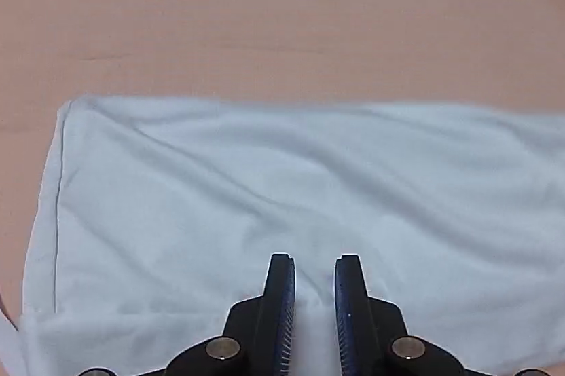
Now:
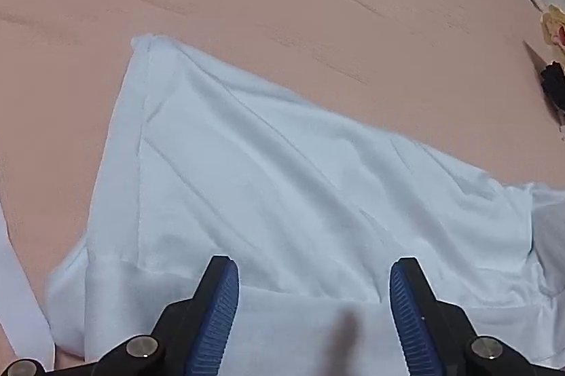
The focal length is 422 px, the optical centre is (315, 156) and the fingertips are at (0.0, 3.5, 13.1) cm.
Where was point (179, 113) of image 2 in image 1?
[93, 168]
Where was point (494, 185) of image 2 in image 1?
[484, 135]
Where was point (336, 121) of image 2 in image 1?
[260, 121]
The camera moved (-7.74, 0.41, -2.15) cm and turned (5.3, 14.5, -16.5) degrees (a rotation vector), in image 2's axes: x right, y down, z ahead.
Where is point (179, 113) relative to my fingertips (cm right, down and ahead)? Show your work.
Match in image 1: (93, 168)
Lens distortion: significant, but it mostly cancels in the depth
Corrected for the turn = (93, 168) rotated by (-5.3, -14.5, 16.5) degrees = (-65, 120)
Disparity in x = -65 − 179 = -244 px
Pixels from centre = -65 − 315 = -380 px
Depth = (focal length × move right − pixels from centre × move ahead) ÷ disparity = (422 × (-7.74) − (-380) × (-2.15)) ÷ (-244) = (-3266.28 − 817) ÷ (-244) = -4083.28 ÷ (-244) = 16.7 cm
Right of the camera ≈ -5.6 cm
Down from the camera ≈ -1.8 cm
Offset = (right, down, depth) − fingertips = (-5.6, -1.8, 16.7) − (0.0, 3.5, 13.1) = (-5.6, -5.3, 3.6) cm
Between the fingers? no
